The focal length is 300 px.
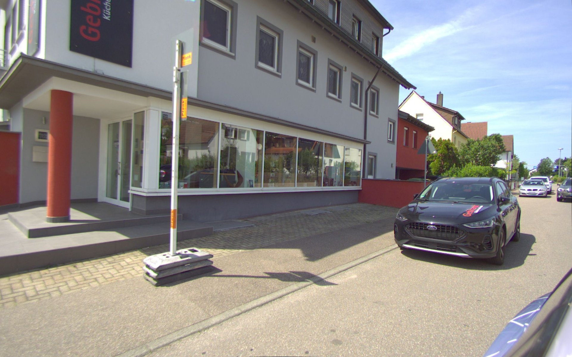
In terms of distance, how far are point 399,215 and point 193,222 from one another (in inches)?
173

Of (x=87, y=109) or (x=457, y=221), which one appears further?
(x=87, y=109)

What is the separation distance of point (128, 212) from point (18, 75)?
3119mm

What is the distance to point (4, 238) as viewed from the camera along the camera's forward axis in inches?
180

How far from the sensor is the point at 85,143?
808cm

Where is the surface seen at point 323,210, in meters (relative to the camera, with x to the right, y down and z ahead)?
(1.43, 1.17, 10.19)

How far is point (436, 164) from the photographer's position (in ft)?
88.0

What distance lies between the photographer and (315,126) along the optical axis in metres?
11.0

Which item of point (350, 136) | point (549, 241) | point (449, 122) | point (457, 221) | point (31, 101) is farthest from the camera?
point (449, 122)

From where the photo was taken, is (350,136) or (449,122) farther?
(449,122)

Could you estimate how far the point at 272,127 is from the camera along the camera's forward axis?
30.0 ft

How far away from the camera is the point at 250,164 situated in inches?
343

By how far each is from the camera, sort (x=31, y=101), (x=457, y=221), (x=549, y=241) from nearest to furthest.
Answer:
(x=457, y=221), (x=31, y=101), (x=549, y=241)

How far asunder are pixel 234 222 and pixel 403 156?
1387 centimetres

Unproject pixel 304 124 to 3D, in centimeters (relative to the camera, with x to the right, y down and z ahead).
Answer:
(75, -160, 976)

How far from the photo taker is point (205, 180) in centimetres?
936

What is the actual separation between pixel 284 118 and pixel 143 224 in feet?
16.6

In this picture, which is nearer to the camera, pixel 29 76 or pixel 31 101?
pixel 29 76

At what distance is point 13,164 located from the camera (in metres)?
7.18

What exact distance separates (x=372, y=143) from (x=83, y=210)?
12.4m

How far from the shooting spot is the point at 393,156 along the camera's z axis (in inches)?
673

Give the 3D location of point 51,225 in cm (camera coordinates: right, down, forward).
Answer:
(-392, 84, 504)

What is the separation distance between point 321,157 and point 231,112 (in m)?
4.70
